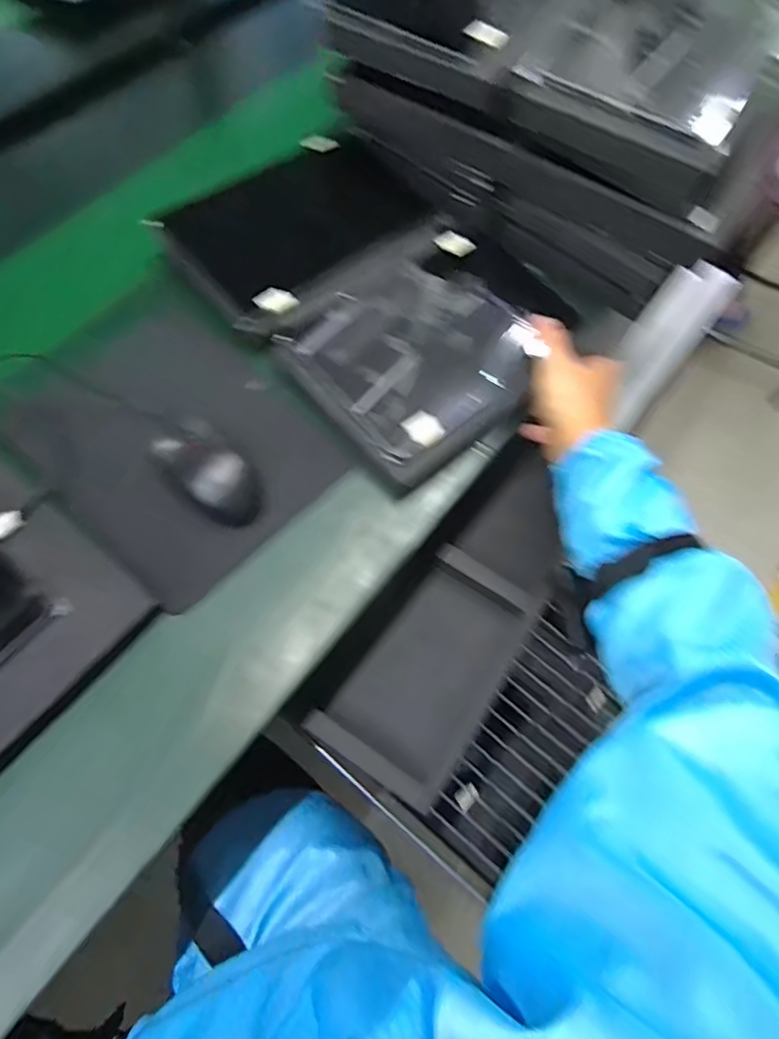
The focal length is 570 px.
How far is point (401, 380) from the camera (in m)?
0.520
